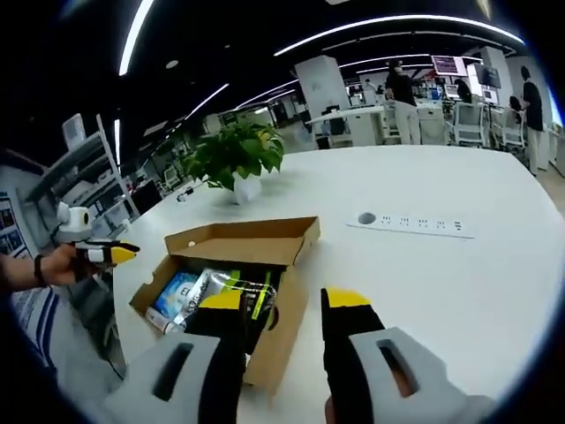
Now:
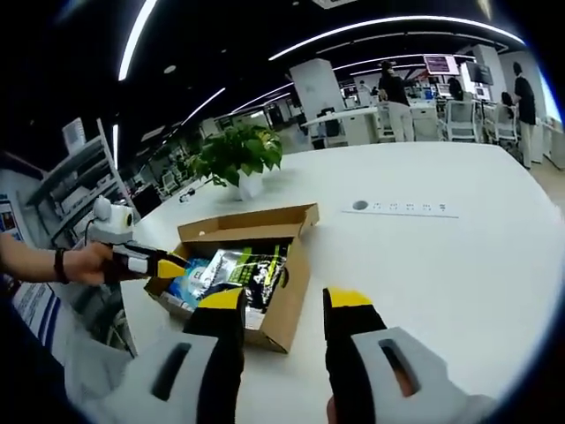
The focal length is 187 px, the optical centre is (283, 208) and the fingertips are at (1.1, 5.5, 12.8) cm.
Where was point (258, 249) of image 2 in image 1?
[247, 274]
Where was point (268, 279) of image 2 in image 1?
[256, 313]
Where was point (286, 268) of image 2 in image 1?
[276, 306]
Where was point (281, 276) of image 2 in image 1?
[270, 313]
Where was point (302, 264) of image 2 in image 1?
[297, 294]
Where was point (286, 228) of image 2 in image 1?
[283, 243]
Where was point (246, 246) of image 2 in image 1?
[234, 269]
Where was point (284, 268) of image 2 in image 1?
[274, 306]
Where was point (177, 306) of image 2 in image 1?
[161, 328]
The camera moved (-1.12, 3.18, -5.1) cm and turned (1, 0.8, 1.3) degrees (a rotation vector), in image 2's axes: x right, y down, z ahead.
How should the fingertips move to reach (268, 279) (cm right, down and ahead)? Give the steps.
Same point in image 1: (256, 313)
Lens distortion: too large to triangulate
Estimated depth ≈ 24.6 cm
Right of the camera ≈ -2.1 cm
Down from the camera ≈ 9.9 cm
Offset = (right, down, depth) - fingertips = (-2.1, 9.9, 24.6) - (1.1, 5.5, 12.8) = (-3.2, 4.4, 11.8) cm
Is that point where the fingertips would close? no
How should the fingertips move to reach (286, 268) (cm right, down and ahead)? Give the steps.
Same point in image 1: (276, 306)
Lens distortion: too large to triangulate
Estimated depth ≈ 22.5 cm
Right of the camera ≈ 0.4 cm
Down from the camera ≈ 7.6 cm
Offset = (right, down, depth) - fingertips = (0.4, 7.6, 22.5) - (1.1, 5.5, 12.8) = (-0.7, 2.1, 9.7) cm
Is that point where the fingertips would close? no
